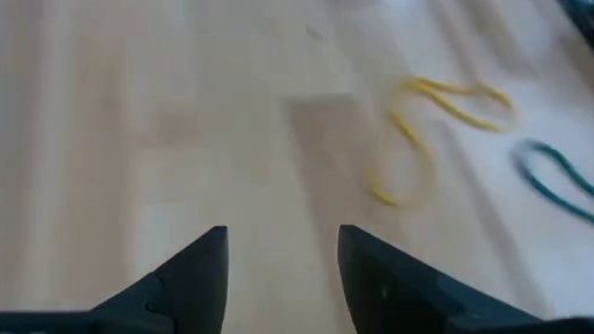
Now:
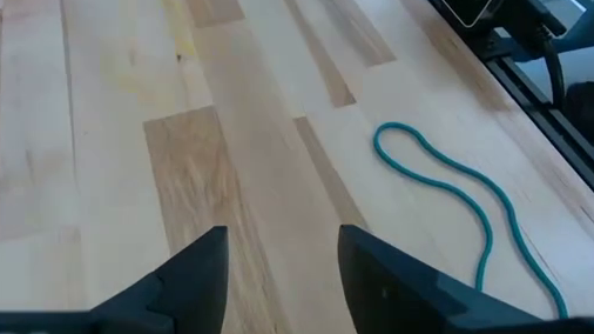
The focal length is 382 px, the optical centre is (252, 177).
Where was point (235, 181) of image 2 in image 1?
[380, 177]
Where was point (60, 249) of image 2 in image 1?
[202, 221]
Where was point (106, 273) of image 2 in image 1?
[252, 253]
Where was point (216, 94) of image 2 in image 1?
[354, 82]
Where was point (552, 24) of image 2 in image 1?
out of view
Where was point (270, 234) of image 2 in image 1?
[418, 238]
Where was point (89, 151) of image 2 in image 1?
[227, 120]
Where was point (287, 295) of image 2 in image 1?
hidden
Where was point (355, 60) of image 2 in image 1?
[495, 69]
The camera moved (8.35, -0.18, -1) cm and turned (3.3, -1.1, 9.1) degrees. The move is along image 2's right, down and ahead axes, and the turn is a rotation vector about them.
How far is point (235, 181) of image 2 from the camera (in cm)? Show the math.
In image 1: (380, 177)
Lens distortion: small
With the camera's turn undone = (380, 177) rotated by (-3.3, 1.1, -9.1) degrees = (388, 178)
Parallax in x = 388 − 235 = 153 px
Pixels from centre = 388 − 252 = 136 px
Depth = (focal length × move right − pixels from centre × move ahead) / parallax = (382 × 8.35 − 136 × (-1)) / 153 = (3189.7 − (-136)) / 153 = 3325.7 / 153 = 21.7 cm
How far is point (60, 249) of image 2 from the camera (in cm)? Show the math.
In image 1: (202, 221)
Lens distortion: small
With the camera's turn undone = (202, 221) rotated by (-3.3, 1.1, -9.1) degrees = (218, 250)
Parallax in x = 218 − 60 = 158 px
Pixels from centre = 218 − 252 = -34 px
Depth = (focal length × move right − pixels from centre × move ahead) / parallax = (382 × 8.35 − (-34) × (-1)) / 158 = (3189.7 − 34) / 158 = 3155.7 / 158 = 20.0 cm
